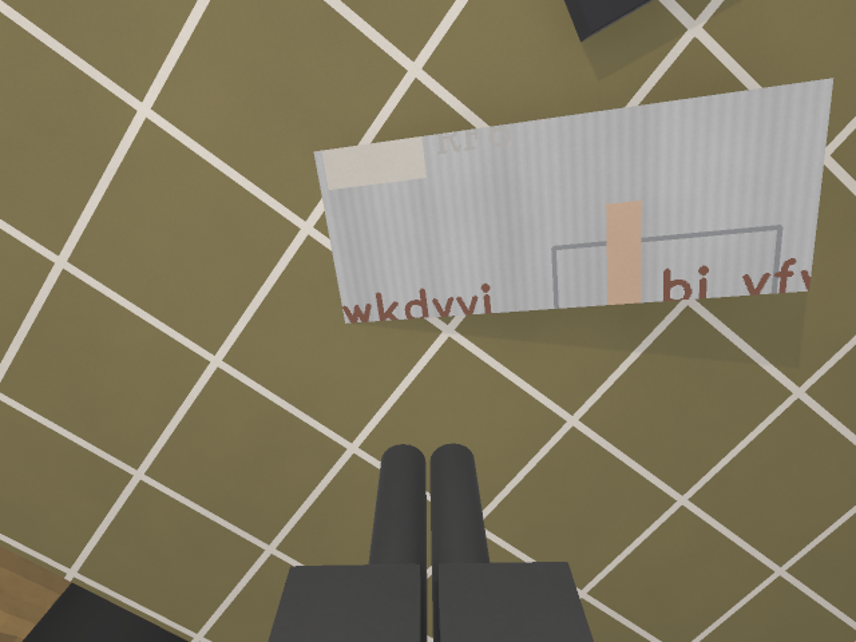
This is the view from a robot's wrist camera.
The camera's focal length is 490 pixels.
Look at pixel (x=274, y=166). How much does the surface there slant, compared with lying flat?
0 degrees
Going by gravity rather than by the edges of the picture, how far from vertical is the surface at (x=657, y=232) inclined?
80 degrees
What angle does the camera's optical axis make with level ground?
72 degrees
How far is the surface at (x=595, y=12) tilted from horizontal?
0 degrees
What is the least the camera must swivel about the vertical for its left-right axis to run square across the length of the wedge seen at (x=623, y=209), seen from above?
85 degrees
